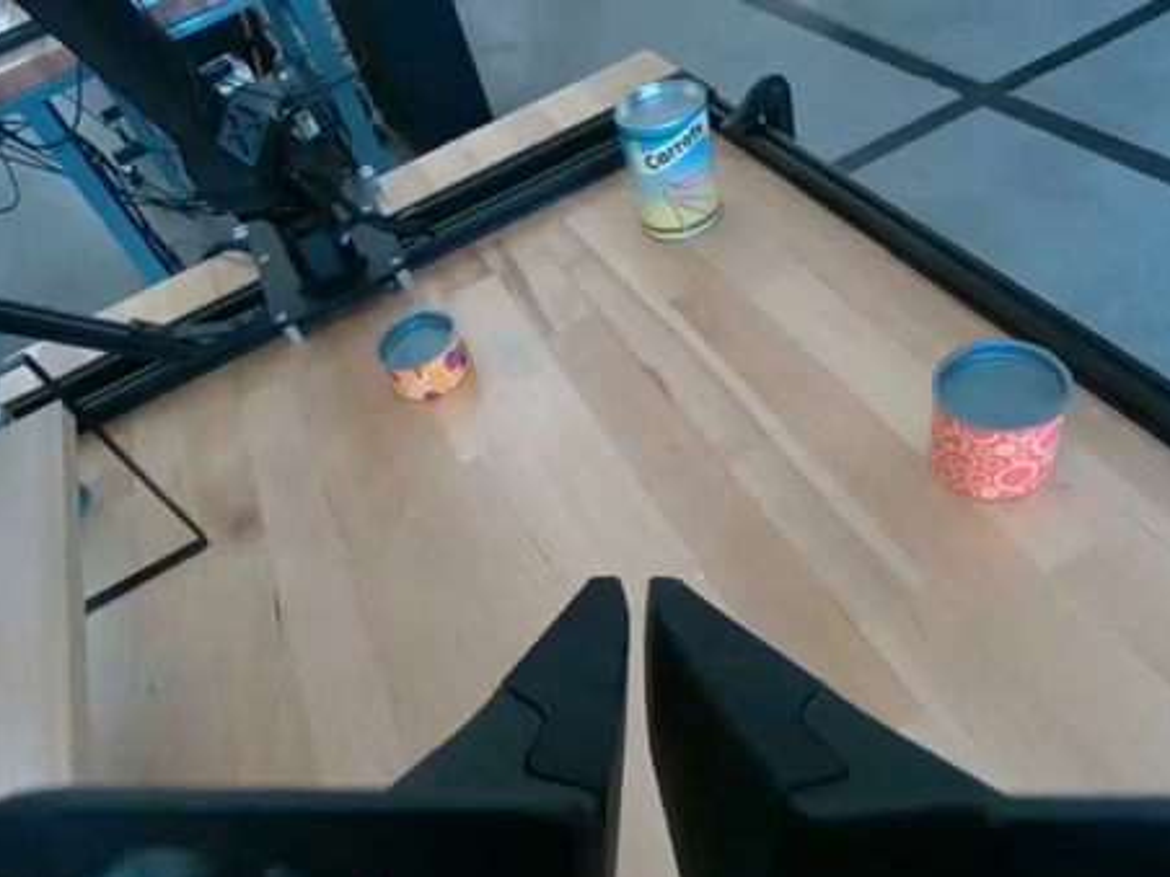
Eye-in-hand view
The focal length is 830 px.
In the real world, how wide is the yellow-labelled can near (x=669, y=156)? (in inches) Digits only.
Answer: 2.5
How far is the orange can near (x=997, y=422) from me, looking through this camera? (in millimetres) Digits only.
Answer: 408
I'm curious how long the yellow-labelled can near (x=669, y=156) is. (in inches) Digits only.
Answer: 4.6
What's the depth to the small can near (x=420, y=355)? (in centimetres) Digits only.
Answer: 60.8
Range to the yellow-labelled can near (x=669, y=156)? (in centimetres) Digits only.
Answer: 61.2
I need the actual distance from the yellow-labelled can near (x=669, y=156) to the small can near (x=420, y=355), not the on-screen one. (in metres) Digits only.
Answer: 0.234
